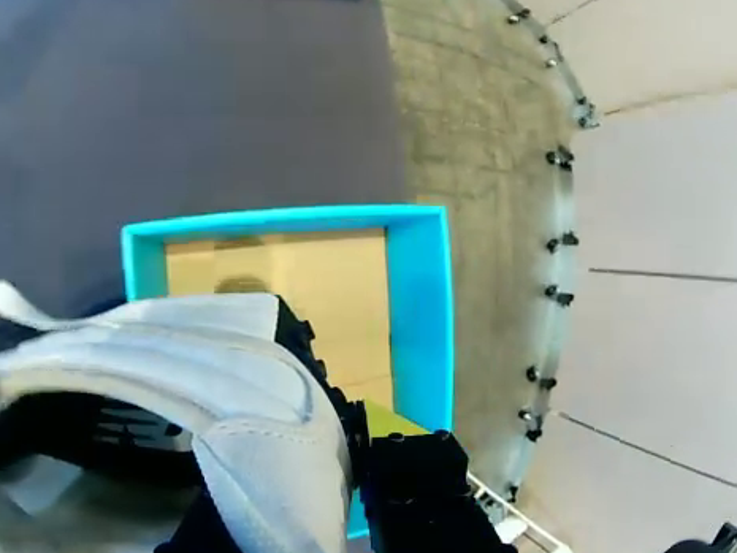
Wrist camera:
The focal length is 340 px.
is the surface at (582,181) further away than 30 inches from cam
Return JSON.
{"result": true}
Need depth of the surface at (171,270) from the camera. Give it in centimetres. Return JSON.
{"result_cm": 34.7}
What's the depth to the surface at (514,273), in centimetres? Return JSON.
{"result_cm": 161.3}
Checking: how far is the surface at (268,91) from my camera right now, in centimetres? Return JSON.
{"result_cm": 38.4}
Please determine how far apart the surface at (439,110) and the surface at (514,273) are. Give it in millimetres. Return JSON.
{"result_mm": 885}
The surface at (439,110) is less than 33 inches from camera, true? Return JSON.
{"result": false}
